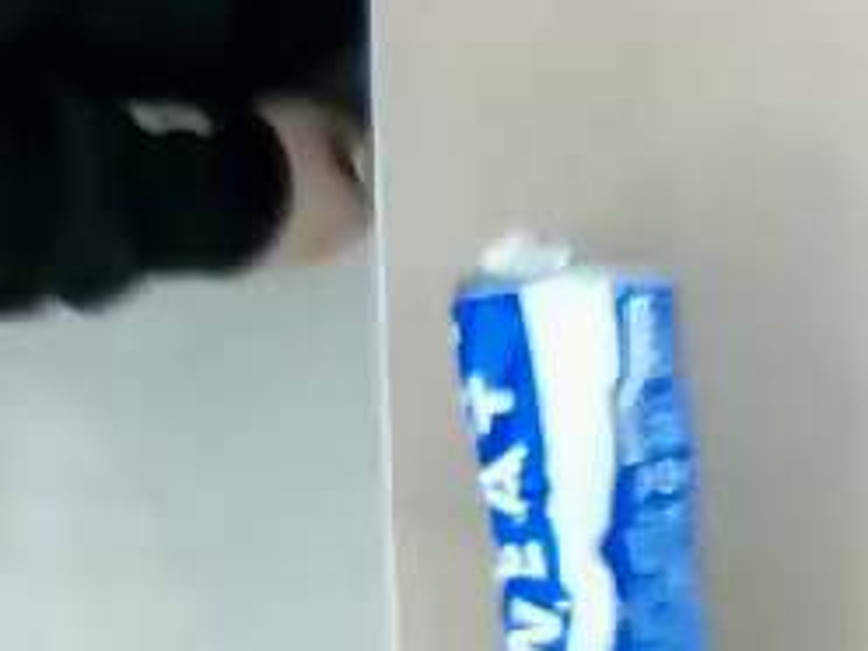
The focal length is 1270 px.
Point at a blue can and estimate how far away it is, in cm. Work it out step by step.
Location: (579, 411)
Edge pixels: (494, 540), (693, 526)
Size in the image = √((693 - 494)² + (540 - 526)²) = 199 px
Physical size ≈ 4.4 cm
Depth = focal length × physical size / size in the image = 1270 × 4.4 / 199 = 28.1 cm
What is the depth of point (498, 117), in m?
0.313
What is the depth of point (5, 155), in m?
0.387
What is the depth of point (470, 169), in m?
0.317
